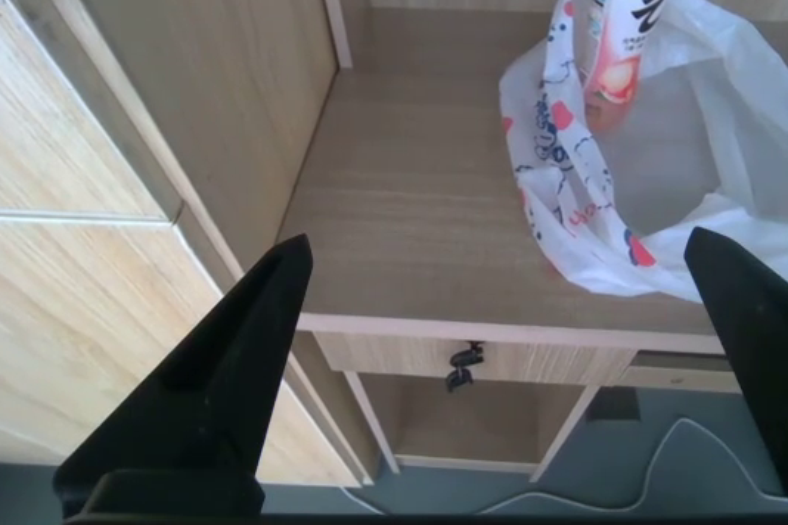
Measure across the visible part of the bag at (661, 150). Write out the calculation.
Real size: about 26.3 cm
Edge pixels: (536, 239), (784, 64)
Apparent size = sqrt((784 - 536)^2 + (239 - 64)^2) = 304 px
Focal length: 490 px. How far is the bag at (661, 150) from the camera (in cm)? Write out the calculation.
Distance = focal length * real size / apparent size = 490 * 26.3 / 304 = 42.4 cm
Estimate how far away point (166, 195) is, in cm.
27.4
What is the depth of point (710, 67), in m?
0.469
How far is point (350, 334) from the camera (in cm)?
41.9
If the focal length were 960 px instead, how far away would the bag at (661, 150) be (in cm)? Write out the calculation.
Distance = focal length * real size / apparent size = 960 * 26.3 / 304 = 83.1 cm
